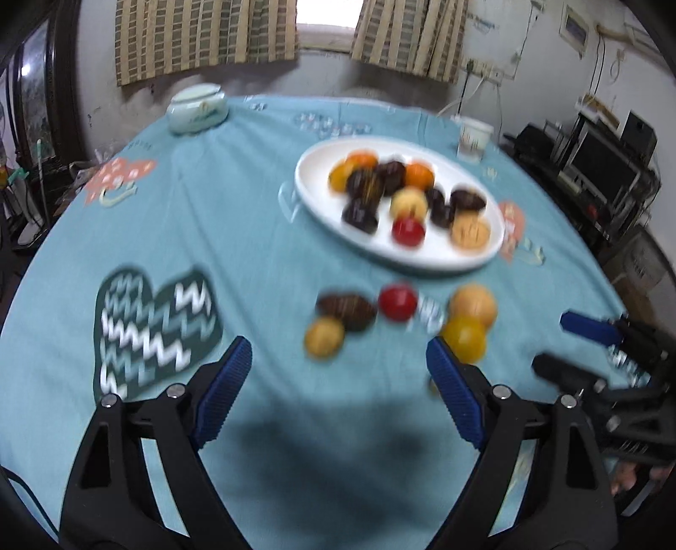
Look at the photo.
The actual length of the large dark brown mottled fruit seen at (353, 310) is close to 4cm.
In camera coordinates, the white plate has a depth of 33cm.
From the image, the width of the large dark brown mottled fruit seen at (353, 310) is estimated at 2cm.
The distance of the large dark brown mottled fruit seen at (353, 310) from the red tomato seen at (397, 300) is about 4cm.
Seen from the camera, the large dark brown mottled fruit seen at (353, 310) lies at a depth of 17cm.
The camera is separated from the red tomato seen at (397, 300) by 19cm.
